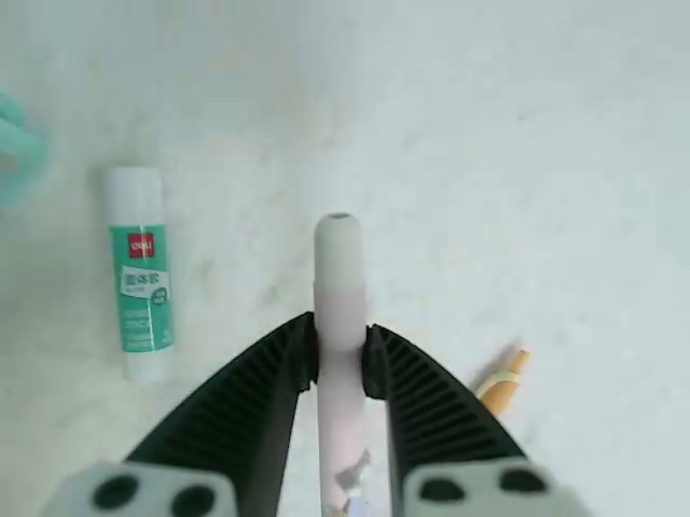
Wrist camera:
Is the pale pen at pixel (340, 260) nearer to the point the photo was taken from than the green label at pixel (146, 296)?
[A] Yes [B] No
A
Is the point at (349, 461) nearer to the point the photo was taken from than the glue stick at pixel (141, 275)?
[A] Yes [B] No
A
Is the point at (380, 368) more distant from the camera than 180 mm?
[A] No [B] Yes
A
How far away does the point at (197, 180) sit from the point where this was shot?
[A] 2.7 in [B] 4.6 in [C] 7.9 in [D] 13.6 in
C
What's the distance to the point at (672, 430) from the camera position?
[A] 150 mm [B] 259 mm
B
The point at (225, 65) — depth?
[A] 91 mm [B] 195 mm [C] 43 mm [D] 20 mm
B
